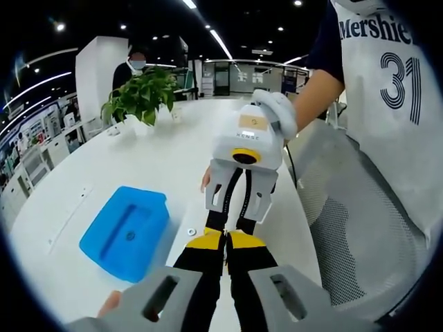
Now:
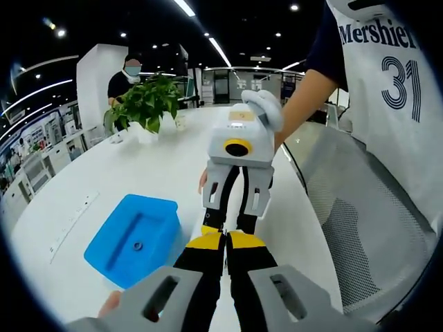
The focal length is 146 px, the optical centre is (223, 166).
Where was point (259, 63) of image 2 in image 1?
[261, 56]
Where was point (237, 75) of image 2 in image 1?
[238, 67]
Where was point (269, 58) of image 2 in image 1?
[271, 52]
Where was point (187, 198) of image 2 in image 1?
[179, 191]
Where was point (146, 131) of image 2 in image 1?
[142, 124]
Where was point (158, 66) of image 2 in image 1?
[158, 57]
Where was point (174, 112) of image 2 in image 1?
[170, 105]
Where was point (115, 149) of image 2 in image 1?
[112, 141]
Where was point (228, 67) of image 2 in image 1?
[229, 59]
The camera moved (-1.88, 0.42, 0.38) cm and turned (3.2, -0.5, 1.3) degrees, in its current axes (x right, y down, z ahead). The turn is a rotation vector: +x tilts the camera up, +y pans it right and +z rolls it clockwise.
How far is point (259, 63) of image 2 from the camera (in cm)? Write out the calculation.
Same point in image 1: (261, 56)
Lens distortion: too large to triangulate
Depth by eye ≈ 453.7 cm
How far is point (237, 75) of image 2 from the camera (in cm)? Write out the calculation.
Same point in image 1: (238, 67)
Lens distortion: too large to triangulate
Depth by eye ≈ 482.0 cm
